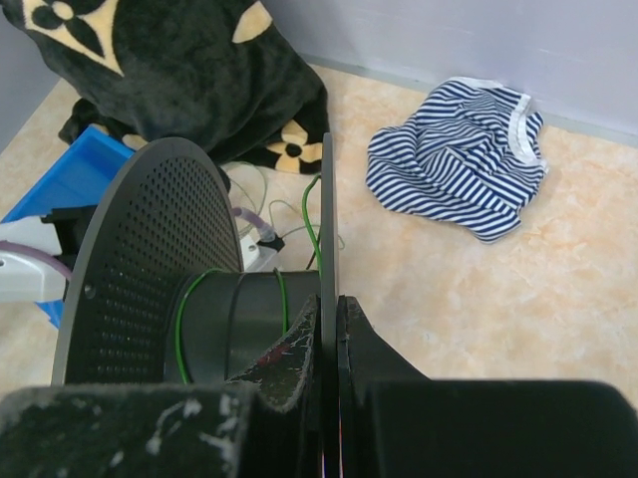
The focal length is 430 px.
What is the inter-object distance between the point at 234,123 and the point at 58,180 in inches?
9.82

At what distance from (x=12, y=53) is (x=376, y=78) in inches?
25.40

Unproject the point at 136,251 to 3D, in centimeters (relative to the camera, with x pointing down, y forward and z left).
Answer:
(0.4, 14.2, 5.9)

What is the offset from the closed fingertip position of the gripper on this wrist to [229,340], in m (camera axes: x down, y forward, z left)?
(0.016, 0.014, 0.039)

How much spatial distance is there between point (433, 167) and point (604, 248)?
0.780 feet

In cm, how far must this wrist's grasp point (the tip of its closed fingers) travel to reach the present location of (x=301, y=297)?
2.3

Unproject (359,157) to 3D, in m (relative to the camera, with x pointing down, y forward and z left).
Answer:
(-0.120, 0.638, -0.061)

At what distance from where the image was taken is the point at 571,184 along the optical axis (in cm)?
55.4

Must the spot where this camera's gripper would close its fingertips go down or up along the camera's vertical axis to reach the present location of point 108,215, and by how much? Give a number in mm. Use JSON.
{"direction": "up", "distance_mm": 28}

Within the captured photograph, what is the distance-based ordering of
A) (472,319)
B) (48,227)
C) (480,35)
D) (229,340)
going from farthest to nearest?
(480,35), (472,319), (48,227), (229,340)

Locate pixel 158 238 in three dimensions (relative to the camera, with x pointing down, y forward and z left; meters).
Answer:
(0.000, 0.156, 0.057)

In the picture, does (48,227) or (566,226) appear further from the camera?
(566,226)

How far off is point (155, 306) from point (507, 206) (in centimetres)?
47.7

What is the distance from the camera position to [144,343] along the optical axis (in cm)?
14.4

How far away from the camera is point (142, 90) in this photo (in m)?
0.550

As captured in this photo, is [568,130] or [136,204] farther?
[568,130]

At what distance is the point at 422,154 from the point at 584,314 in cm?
28.6

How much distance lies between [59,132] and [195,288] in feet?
2.331

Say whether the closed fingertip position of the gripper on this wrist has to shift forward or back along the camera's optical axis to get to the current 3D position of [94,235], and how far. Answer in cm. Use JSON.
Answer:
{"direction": "back", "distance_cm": 2.5}

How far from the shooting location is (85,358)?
0.378 ft

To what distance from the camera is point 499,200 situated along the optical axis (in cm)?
52.5

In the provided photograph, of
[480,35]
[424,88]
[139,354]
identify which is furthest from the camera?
[424,88]

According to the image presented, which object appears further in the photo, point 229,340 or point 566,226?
point 566,226

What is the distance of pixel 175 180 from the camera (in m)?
0.169

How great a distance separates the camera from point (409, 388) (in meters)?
0.033

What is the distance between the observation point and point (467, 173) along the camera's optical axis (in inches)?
21.09

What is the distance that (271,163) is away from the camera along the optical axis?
65.8cm
